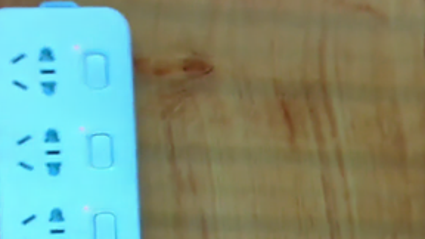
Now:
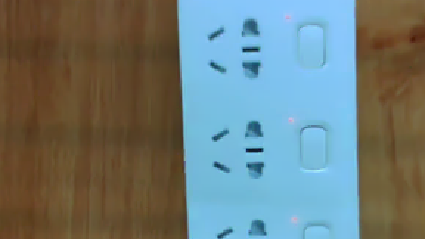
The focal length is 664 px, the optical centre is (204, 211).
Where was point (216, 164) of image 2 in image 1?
[20, 163]
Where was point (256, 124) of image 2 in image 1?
[53, 131]
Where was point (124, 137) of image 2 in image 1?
out of view
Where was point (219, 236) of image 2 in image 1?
[23, 222]
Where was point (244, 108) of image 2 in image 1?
[44, 119]
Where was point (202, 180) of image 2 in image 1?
[9, 177]
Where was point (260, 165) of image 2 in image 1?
[58, 165]
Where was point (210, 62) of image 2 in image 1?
[14, 81]
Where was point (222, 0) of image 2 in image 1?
[23, 32]
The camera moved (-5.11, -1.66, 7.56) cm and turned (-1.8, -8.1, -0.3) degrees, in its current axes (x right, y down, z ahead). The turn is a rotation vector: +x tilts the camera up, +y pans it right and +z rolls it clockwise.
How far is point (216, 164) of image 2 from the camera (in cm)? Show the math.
In image 1: (20, 163)
Lens distortion: small
Corrected for the turn = (20, 163) rotated by (1.8, 8.1, 0.3) degrees = (118, 143)
Shift in x = 118 - 216 = -98 px
Pixels from centre = 118 - 204 = -86 px
Depth = (focal length × move right - pixels from centre × move ahead) / shift = (664 × (-5.11) - (-86) × 7.56) / (-98) = (-3393.04 - (-650.16)) / (-98) = -2742.88 / (-98) = 28.0 cm
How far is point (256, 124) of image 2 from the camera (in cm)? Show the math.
In image 1: (53, 131)
Lens distortion: small
Corrected for the turn = (53, 131) rotated by (1.8, 8.1, 0.3) degrees = (149, 111)
Shift in x = 149 - 256 = -107 px
Pixels from centre = 149 - 204 = -55 px
Depth = (focal length × move right - pixels from centre × move ahead) / shift = (664 × (-5.11) - (-55) × 7.56) / (-107) = (-3393.04 - (-415.8)) / (-107) = -2977.24 / (-107) = 27.8 cm
